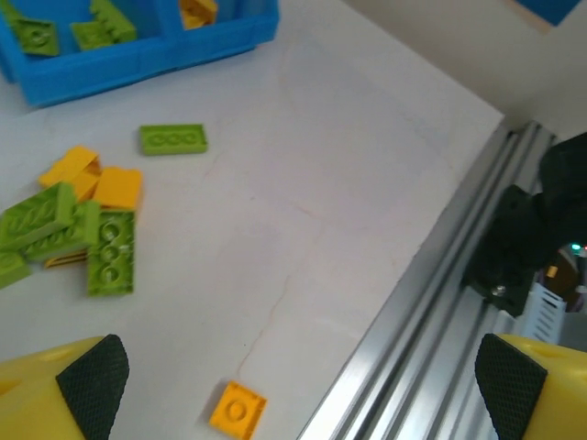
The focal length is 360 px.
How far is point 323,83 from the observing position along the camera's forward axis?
1.662ft

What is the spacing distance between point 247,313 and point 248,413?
3.02 inches

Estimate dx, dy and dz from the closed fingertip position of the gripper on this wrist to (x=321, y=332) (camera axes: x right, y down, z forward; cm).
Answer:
(2.2, 6.3, 22.0)

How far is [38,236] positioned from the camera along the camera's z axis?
0.803 feet

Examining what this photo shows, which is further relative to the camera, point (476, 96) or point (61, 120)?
point (476, 96)

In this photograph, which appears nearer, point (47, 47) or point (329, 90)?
point (47, 47)

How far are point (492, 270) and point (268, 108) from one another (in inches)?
12.66

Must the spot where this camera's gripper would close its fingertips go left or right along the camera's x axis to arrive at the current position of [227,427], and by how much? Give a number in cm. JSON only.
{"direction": "left", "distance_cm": 4.7}

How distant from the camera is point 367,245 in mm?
379

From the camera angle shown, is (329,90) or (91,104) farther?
(329,90)

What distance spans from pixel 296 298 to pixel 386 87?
1.246ft

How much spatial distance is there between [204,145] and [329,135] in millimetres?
161

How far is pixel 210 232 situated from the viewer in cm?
33.4

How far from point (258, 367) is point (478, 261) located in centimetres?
26.8

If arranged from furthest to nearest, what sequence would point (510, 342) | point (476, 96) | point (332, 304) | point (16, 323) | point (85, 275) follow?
point (476, 96) > point (332, 304) > point (85, 275) > point (16, 323) > point (510, 342)

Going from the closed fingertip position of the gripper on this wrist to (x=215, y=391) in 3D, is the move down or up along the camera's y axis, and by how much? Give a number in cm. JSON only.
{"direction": "down", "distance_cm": 9.3}

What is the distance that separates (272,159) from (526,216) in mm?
287

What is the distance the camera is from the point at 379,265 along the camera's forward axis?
0.369 meters

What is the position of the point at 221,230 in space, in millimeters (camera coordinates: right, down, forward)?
(-68, 10, 338)

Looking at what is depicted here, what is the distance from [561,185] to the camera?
0.337 m

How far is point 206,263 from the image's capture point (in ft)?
1.039

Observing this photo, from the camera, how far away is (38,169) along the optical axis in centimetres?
31.8

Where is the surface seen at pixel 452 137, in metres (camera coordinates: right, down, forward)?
(0.235, -0.122, 0.531)

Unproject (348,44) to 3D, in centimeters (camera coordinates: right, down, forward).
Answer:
(8.8, -28.5, 58.4)

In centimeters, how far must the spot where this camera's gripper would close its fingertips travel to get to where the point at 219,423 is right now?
19.5

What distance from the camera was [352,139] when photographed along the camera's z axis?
46.1 centimetres

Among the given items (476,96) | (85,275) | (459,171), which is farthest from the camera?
(476,96)
